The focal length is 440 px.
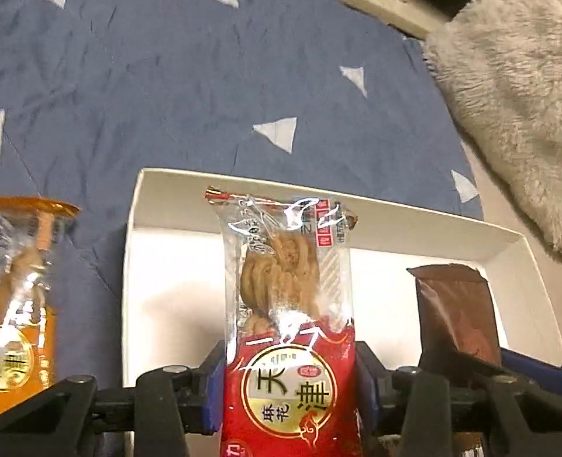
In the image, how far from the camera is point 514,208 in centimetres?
50.3

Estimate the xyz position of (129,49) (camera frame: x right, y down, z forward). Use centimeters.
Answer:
(-12.0, -14.2, 31.0)

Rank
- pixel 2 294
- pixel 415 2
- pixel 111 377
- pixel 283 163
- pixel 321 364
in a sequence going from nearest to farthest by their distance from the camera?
pixel 321 364 → pixel 2 294 → pixel 111 377 → pixel 283 163 → pixel 415 2

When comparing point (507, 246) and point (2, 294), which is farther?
point (507, 246)

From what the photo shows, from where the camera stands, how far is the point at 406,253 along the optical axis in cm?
34.3

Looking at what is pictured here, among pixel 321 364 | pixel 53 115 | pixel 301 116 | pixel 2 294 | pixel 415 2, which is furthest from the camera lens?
pixel 415 2

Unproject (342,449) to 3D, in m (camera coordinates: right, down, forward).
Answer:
(0.019, 0.068, 0.121)

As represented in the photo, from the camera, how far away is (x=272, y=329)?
5.47 inches

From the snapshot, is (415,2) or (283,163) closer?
(283,163)

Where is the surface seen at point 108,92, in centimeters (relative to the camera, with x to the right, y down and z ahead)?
(-12.3, -9.8, 28.4)

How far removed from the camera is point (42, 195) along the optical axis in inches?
9.13

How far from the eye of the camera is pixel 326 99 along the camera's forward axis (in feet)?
1.27

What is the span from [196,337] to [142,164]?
11.7 centimetres

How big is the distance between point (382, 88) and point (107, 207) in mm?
315

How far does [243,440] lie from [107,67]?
27.8cm

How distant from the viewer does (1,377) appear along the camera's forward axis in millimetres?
160

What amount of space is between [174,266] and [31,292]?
89 millimetres

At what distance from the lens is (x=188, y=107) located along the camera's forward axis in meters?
0.31

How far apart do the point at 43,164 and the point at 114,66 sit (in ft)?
0.33

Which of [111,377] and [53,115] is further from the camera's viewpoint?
[53,115]

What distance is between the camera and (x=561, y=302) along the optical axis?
463mm

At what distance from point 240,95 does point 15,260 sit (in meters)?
0.22

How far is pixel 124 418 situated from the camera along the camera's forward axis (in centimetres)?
9.2
